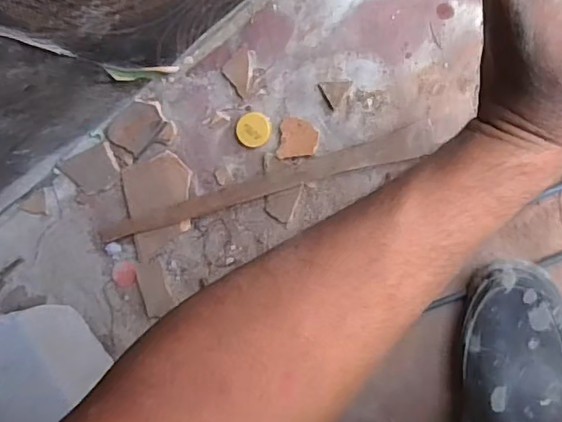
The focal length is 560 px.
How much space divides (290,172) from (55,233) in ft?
1.026

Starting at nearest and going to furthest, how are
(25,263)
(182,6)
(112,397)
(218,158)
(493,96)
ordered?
1. (112,397)
2. (493,96)
3. (182,6)
4. (218,158)
5. (25,263)

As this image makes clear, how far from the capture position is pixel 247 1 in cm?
62.9

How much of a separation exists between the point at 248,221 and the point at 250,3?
25.1 cm

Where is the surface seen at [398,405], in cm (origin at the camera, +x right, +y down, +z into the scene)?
(12.9, 20.8, 60.9)

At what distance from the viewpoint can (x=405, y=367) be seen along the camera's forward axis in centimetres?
60.4

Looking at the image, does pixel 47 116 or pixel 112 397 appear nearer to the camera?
pixel 112 397

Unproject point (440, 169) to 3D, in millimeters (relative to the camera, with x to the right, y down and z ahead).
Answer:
(81, -21, 275)

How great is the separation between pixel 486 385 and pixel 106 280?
0.460 m

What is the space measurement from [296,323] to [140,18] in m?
0.398

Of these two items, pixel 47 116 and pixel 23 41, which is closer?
pixel 23 41

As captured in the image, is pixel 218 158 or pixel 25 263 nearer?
pixel 218 158

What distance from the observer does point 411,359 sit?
0.603 meters

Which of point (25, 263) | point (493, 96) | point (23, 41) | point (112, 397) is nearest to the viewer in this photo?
point (112, 397)

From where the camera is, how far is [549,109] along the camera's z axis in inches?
10.01

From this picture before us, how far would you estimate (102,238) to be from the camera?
28.12 inches

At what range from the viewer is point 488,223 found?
0.264 meters

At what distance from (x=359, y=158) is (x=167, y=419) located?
410 millimetres

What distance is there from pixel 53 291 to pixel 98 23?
37.4 centimetres

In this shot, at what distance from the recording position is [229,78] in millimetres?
641

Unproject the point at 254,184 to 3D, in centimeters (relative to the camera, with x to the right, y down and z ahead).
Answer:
(-2.8, -3.3, 64.6)

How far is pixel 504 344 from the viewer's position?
20.80 inches

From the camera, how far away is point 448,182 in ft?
0.881
